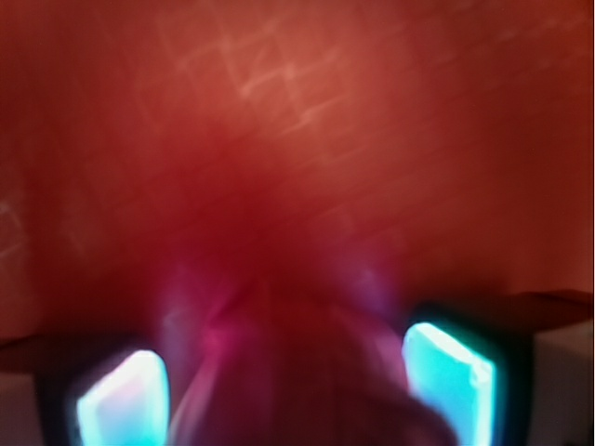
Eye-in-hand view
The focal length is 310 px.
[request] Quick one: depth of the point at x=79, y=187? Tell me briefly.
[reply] Approximately 0.059 meters.
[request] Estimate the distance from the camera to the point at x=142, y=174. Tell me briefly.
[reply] It's 0.061 meters away.
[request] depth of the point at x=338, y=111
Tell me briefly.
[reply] Somewhere near 0.064 meters.
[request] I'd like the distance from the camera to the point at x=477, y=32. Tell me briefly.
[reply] Roughly 0.061 meters from the viewpoint.
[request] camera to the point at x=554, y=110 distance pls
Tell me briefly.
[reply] About 0.067 meters.
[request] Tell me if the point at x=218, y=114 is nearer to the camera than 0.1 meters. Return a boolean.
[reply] true
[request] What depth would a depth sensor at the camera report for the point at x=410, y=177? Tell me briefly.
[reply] It's about 0.069 meters away.
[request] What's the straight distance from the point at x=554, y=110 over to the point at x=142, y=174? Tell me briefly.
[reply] It's about 0.096 meters.
